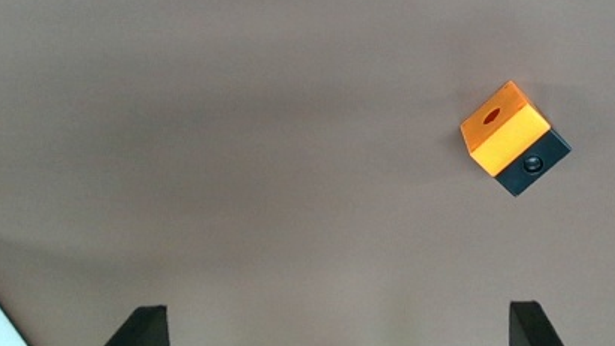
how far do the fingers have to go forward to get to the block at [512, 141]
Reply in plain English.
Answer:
The fingertips would come level with the block at [512, 141] after a forward move of 37 cm.
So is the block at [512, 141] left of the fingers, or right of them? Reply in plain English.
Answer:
The lateral correction needed for the block at [512, 141] is to the right.
